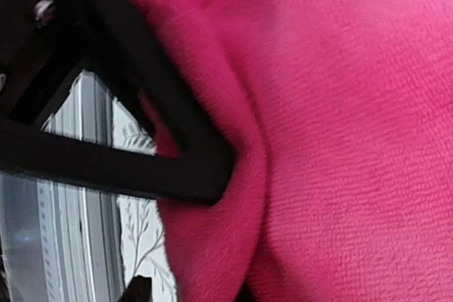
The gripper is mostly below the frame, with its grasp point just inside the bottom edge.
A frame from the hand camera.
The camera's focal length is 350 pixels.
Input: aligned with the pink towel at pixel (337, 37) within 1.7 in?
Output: No
